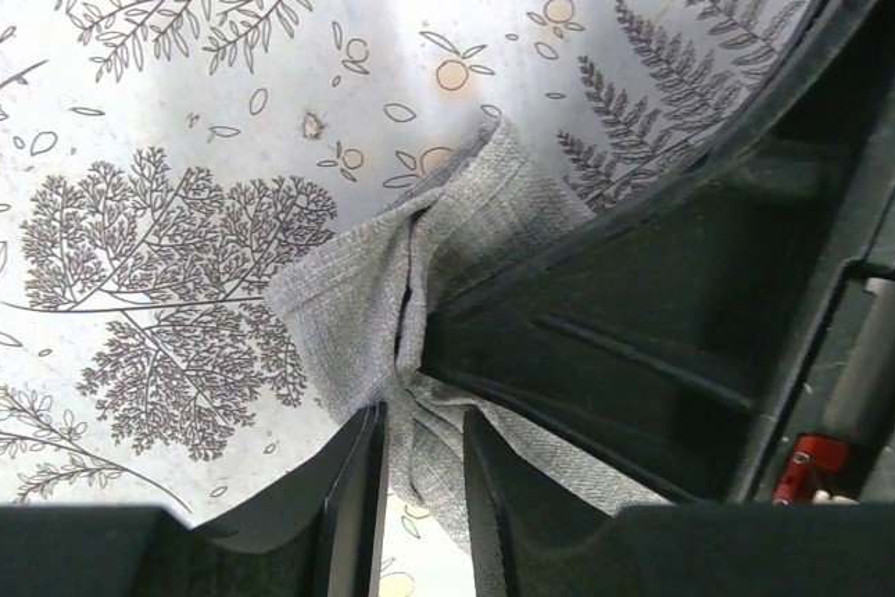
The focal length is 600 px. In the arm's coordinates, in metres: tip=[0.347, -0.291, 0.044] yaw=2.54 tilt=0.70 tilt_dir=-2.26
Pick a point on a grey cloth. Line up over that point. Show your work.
Grey cloth: at (490, 207)
Going straight down, the gripper lands at: (419, 405)
Error right in the image: about 0.018 m
Error up in the image: about 0.051 m
Image right, in the arm's axes = (cos(yaw), sin(yaw)) = (cos(2.54), sin(2.54)) = (-0.824, 0.566)
Image up, in the arm's axes = (-sin(yaw), cos(yaw)) = (-0.566, -0.824)
Move = error right * image right + error up * image up = 0.018 * (-0.824, 0.566) + 0.051 * (-0.566, -0.824) = (-0.044, -0.032) m
Goal = tip + move = (0.347, -0.291) + (-0.044, -0.032) = (0.303, -0.323) m
Length of the move = sqrt((-0.044)^2 + (-0.032)^2) = 0.054 m
Lined up before the move (within 0.02 m)? 0.054 >= 0.02, so no
